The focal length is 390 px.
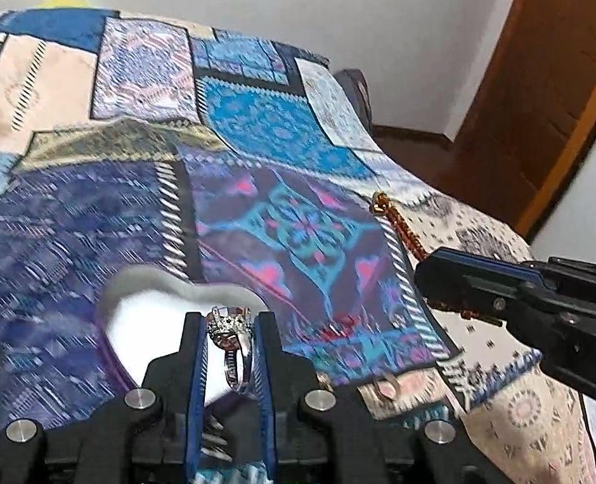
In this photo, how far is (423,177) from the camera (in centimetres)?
192.5

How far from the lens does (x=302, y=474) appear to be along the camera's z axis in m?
0.07

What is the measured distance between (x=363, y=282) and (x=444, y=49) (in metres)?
1.97

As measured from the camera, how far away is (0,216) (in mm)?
219

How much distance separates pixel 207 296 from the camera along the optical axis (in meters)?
0.23

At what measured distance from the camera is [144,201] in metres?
0.28

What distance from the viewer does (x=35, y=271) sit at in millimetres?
206

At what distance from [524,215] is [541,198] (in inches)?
3.82

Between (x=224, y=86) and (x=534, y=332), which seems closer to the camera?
(x=534, y=332)

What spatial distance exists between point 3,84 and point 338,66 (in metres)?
1.51

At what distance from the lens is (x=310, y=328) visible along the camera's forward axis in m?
0.28

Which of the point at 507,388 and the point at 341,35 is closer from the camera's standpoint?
the point at 507,388

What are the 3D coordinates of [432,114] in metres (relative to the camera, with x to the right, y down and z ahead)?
(0.816, -0.733, 2.129)

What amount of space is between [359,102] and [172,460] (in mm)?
1660

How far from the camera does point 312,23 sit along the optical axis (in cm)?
144.7

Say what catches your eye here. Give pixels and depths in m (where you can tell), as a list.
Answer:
- heart-shaped box (142, 320): 0.201 m
- ring (231, 340)

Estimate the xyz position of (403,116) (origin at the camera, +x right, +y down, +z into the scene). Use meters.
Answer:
(0.611, -0.688, 2.057)
